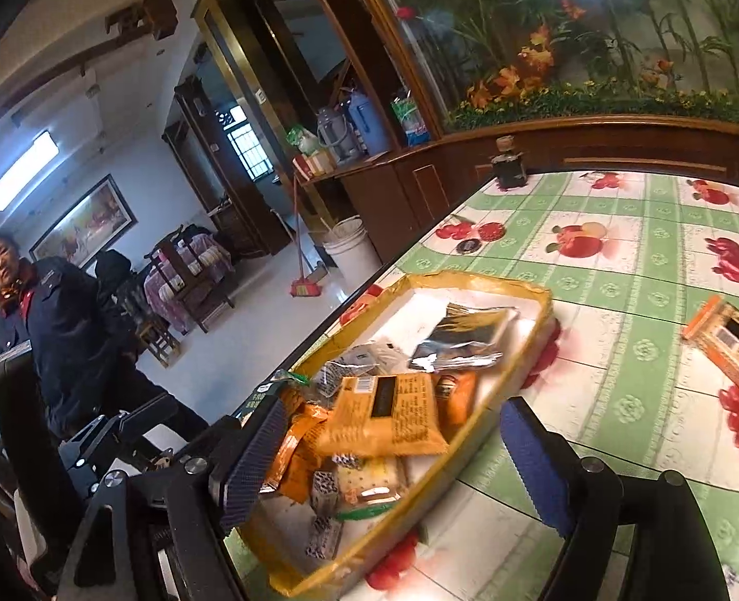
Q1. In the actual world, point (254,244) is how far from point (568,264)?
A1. 396 centimetres

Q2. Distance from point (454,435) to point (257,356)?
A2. 204 centimetres

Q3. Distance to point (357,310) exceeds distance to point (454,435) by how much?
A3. 20 centimetres

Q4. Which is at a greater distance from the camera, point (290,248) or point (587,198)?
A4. point (290,248)

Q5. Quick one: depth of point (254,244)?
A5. 384 centimetres

